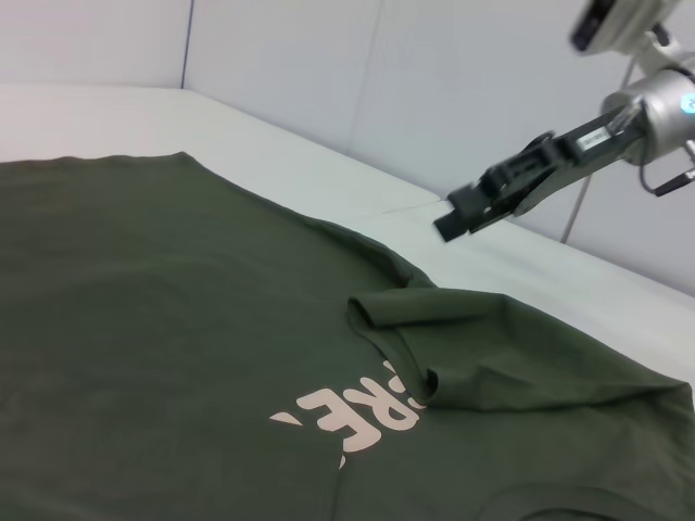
How far off is the cloth seen at x=162, y=327 from the grey wall seen at x=325, y=66? Use a full sentence.
The grey wall seen at x=325, y=66 and the cloth seen at x=162, y=327 are 69.2 centimetres apart.
Where along the depth axis is point x=629, y=347, counting from the camera? Tell me briefly.
The photo places point x=629, y=347 at a depth of 62.4 centimetres.
Tell me how far into the scene the cloth seen at x=162, y=327 sits, measured from the camera. Use a full sentence.
Measured from the camera, the cloth seen at x=162, y=327 is 46.2 centimetres away.
